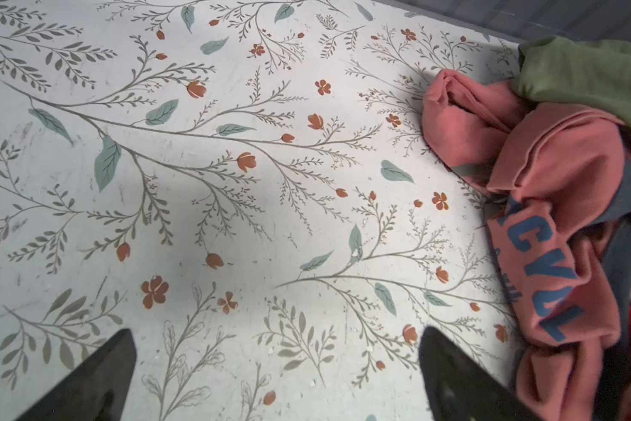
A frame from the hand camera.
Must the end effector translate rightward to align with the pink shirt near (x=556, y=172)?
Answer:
Yes.
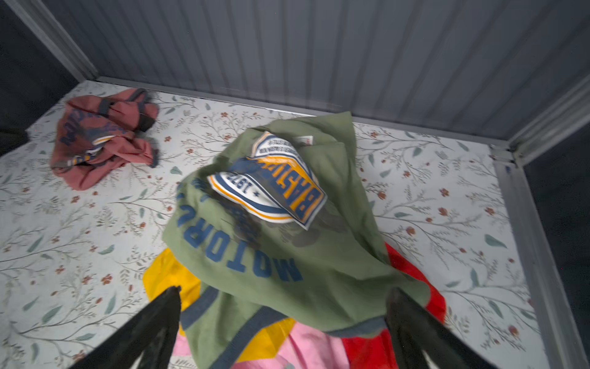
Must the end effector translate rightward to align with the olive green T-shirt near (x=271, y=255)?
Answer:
No.
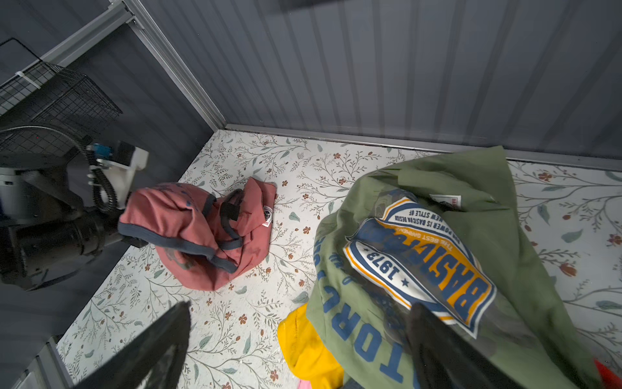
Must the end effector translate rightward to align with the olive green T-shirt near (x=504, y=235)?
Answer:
Yes.
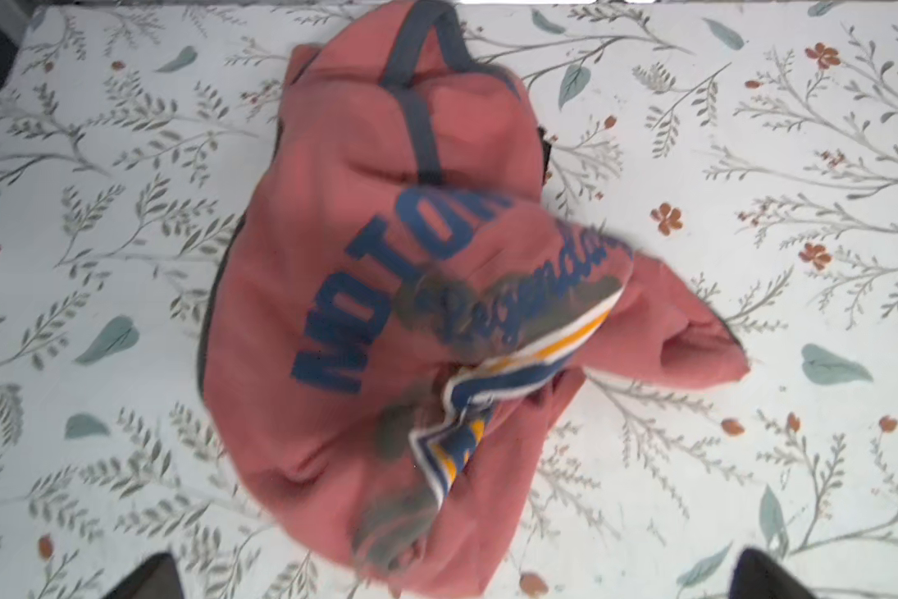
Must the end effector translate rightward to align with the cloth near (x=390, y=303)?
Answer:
No.
